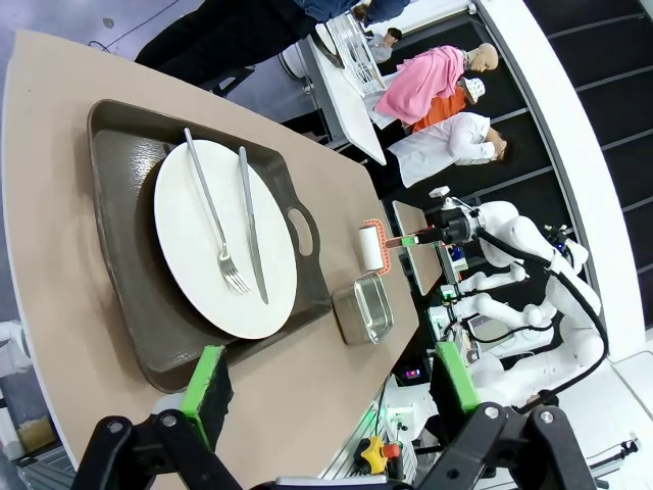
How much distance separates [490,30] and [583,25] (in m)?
1.40

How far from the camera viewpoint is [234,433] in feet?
1.18

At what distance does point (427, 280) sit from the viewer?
7.729 feet

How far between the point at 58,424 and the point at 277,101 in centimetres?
322.0

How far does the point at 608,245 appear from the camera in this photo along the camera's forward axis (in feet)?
12.07

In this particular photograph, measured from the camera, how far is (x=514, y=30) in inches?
155.75

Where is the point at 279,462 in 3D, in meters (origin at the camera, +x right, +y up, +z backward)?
(-0.056, -0.259, -0.400)

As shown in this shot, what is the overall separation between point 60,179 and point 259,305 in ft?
0.92

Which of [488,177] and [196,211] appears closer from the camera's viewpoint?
[196,211]

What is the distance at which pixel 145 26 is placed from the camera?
162.0 centimetres

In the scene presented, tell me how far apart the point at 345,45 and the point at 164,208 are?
1730 millimetres

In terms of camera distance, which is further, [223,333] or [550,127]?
[550,127]

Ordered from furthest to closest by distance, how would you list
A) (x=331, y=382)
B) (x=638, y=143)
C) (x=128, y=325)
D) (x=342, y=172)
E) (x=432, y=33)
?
(x=432, y=33) > (x=638, y=143) > (x=342, y=172) > (x=331, y=382) > (x=128, y=325)

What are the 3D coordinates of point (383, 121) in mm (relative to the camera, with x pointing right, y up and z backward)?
(354, 788, -2160)

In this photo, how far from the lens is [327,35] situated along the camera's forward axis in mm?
1461

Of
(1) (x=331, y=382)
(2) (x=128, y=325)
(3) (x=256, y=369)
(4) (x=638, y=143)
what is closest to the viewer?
(2) (x=128, y=325)

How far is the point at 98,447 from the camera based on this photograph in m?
0.08

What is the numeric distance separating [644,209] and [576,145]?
1231mm

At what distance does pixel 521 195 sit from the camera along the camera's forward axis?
445.6 cm

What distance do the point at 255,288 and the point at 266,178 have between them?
210 millimetres

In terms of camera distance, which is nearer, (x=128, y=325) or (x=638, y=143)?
(x=128, y=325)

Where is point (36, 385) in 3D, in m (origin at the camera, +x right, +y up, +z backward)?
(-0.846, -0.394, -0.797)

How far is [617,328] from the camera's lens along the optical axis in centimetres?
360.4
